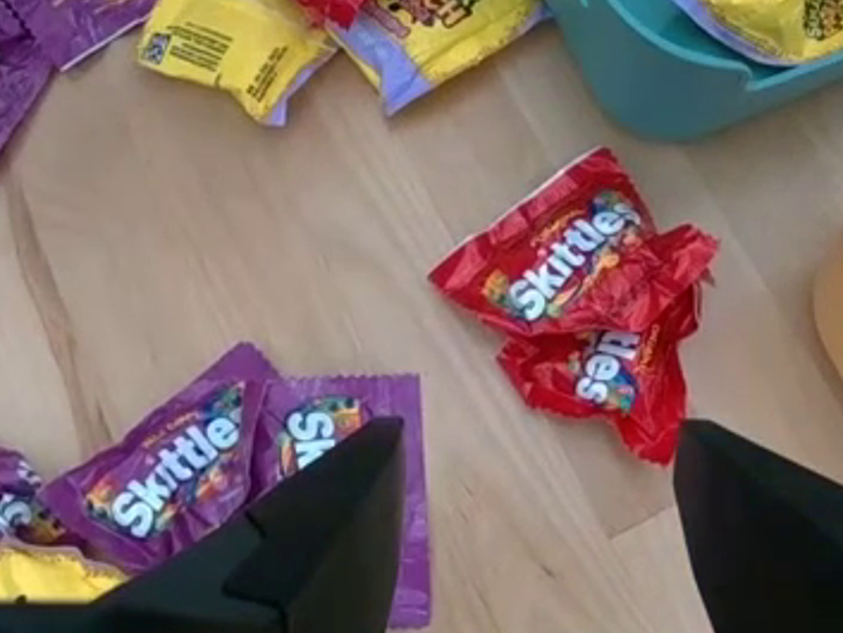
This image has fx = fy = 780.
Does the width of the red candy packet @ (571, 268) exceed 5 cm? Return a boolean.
true

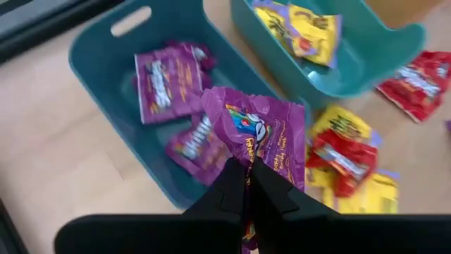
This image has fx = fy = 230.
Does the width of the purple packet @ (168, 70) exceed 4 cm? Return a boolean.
true

